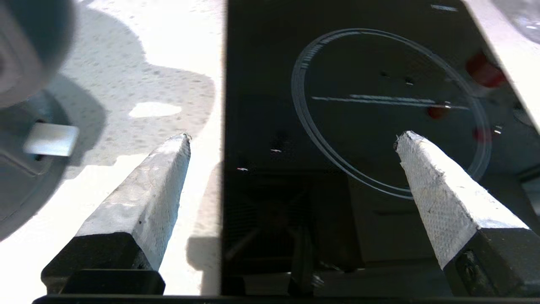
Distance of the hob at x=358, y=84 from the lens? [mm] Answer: ~258 millimetres
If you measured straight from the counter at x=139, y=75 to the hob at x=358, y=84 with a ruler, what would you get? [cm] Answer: ~19.4 centimetres
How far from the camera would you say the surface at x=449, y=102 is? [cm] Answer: ~27.1 centimetres
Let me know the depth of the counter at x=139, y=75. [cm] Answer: ~22.0 centimetres
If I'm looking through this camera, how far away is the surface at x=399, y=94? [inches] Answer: ~10.3 inches
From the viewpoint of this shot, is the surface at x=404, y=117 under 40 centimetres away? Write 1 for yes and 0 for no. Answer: 1
